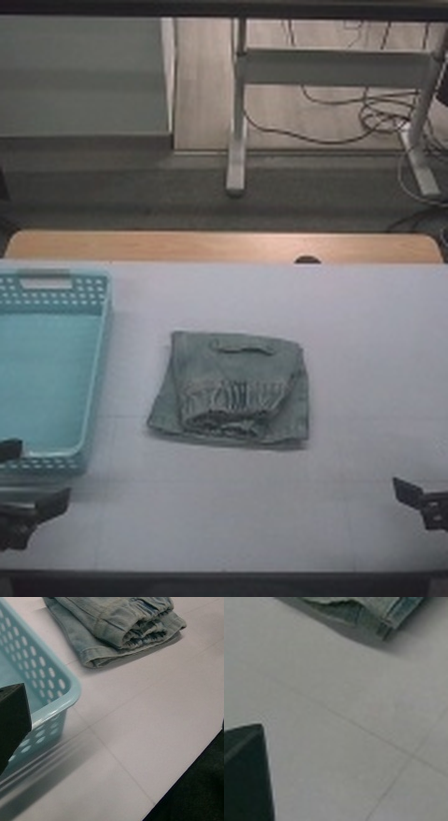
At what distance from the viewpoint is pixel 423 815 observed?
0.647ft

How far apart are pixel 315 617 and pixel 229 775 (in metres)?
0.213

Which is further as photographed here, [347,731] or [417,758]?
[347,731]

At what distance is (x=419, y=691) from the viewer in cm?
23.2

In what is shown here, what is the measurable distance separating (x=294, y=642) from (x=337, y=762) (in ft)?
0.284

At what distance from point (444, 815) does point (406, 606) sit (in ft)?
0.350

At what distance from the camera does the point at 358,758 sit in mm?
225

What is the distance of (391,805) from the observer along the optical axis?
206mm

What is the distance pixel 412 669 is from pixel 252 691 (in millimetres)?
90

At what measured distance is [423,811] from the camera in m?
0.198

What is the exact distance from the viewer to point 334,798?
218 mm

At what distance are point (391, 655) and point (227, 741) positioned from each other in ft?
0.560

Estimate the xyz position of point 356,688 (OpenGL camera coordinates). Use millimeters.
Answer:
(11, 11, -247)

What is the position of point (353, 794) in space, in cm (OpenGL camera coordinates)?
(0.9, -3.9, -21.5)

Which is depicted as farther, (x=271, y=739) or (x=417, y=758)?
(x=271, y=739)

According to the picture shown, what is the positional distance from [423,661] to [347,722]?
2.01 inches

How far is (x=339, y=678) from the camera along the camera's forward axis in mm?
255

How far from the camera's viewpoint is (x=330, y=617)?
0.900 feet

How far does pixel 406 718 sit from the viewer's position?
226 millimetres

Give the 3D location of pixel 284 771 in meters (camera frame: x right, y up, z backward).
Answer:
(-0.024, -0.030, -0.236)
